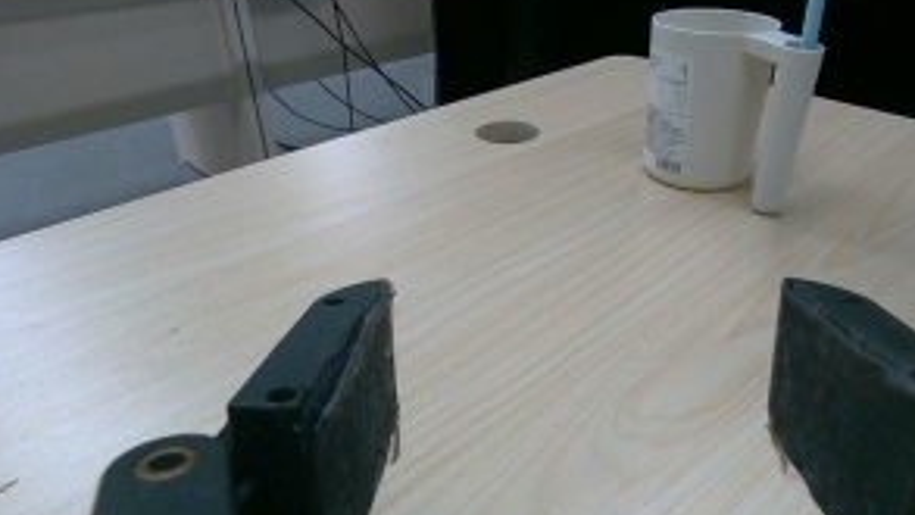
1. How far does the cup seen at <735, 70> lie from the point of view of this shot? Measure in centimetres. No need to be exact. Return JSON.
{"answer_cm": 38}
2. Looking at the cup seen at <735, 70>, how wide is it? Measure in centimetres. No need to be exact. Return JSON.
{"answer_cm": 9}
